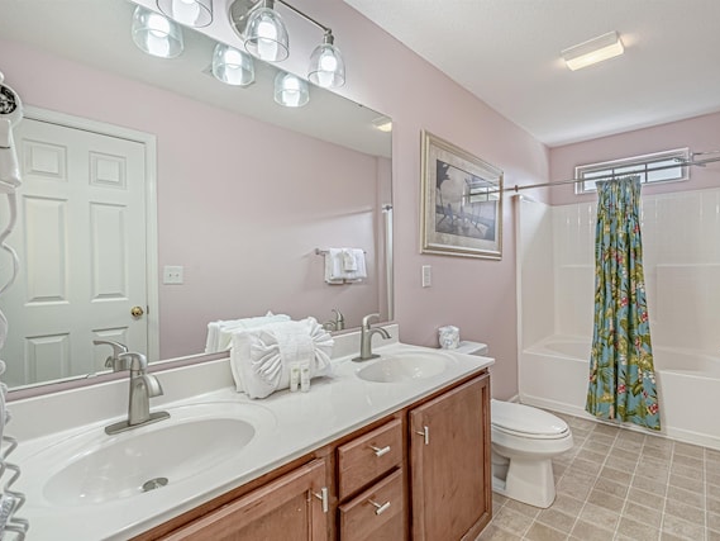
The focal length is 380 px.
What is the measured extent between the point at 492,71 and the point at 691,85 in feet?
4.62

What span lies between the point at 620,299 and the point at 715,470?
111 cm

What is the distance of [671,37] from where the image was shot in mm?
1967

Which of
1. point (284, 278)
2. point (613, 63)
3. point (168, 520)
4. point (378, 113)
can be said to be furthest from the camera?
point (613, 63)

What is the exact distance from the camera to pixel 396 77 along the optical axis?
2026 millimetres

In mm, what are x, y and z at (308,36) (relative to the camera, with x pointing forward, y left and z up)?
(1605, 217, 989)

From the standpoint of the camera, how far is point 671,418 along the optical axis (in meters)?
2.51

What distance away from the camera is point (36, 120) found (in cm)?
98

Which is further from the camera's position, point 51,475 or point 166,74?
point 166,74

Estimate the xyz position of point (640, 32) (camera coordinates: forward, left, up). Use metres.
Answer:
(1.93, -1.48, 1.25)

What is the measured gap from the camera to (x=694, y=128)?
301 cm

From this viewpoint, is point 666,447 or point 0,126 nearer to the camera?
point 0,126

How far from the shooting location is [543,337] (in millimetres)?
3551

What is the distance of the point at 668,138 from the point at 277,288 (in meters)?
3.58

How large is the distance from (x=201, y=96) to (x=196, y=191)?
1.06ft

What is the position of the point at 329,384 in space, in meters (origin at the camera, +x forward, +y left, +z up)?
(1.35, 0.11, -0.40)

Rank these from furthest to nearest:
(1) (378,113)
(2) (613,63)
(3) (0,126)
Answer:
(2) (613,63) → (1) (378,113) → (3) (0,126)

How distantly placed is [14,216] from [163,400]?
713mm

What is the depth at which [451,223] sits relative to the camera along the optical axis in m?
2.36

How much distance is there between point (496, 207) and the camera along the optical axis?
2.85 m

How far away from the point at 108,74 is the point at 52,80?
0.45ft

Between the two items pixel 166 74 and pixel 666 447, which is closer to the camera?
pixel 166 74

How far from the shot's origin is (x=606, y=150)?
3.46 metres
